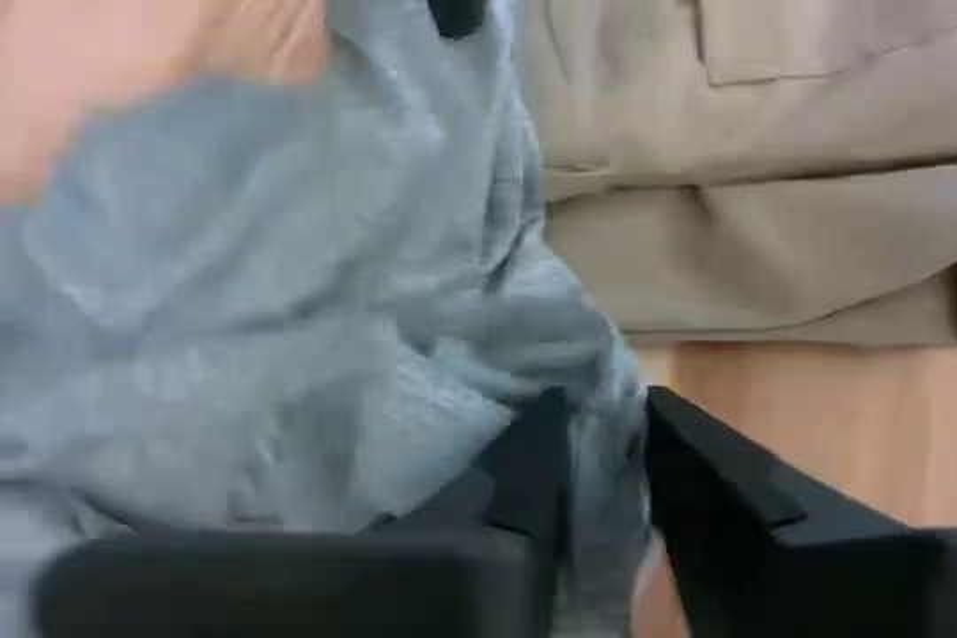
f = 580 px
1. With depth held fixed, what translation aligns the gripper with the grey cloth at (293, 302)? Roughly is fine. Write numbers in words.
Four inches to the left, zero inches up
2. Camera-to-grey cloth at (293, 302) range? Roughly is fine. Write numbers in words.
Seven inches
